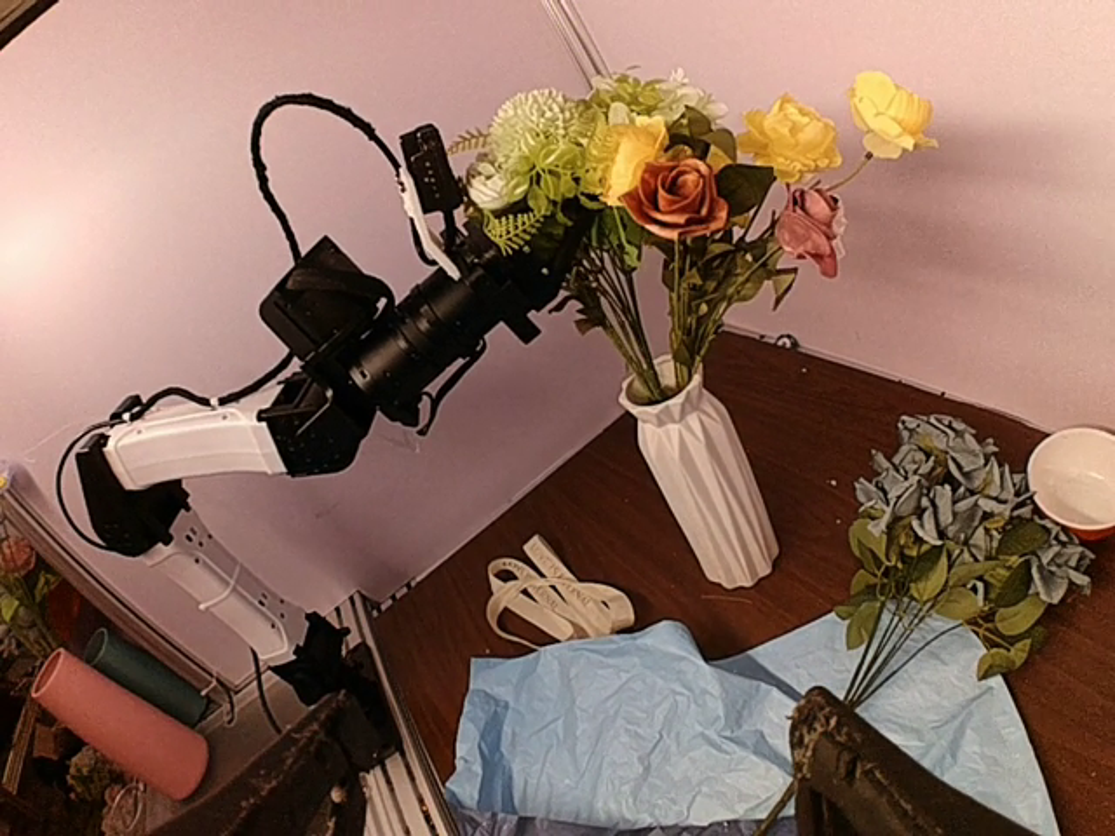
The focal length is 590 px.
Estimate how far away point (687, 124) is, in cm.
30.6
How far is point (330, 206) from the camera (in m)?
0.68
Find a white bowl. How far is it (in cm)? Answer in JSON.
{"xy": [1079, 479], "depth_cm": 40.2}
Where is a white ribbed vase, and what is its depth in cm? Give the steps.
Location: (704, 471)
Edge pixels: (665, 496), (746, 455)
Size in pixels = √((746 − 665)² + (496 − 455)²) = 91 px
Physical size ≈ 7.8 cm
Depth = focal length × physical size / size in pixels = 590 × 7.8 / 91 = 50.6 cm
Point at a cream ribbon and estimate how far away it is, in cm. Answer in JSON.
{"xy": [558, 596], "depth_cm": 65.6}
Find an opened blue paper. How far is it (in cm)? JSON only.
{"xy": [628, 732], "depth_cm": 46.1}
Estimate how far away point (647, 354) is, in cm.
42.2
